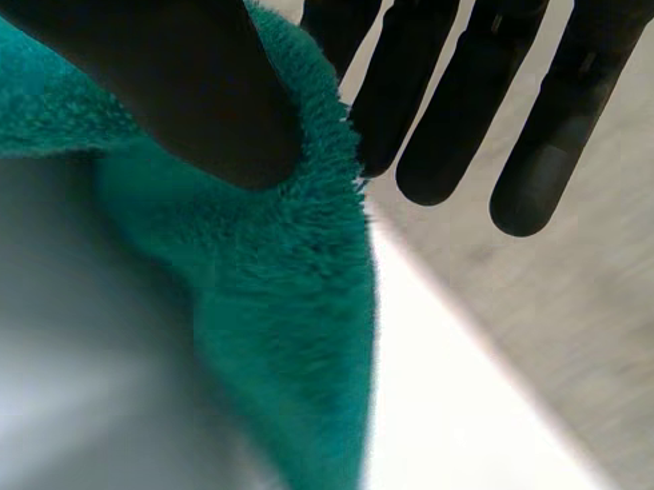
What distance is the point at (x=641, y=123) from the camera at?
about 53.4 cm
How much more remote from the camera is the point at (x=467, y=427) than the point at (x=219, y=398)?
about 16.3 cm
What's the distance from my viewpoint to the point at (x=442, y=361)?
about 52.9 cm
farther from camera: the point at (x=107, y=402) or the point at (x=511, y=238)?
the point at (x=511, y=238)
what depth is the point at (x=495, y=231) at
about 62.4 cm
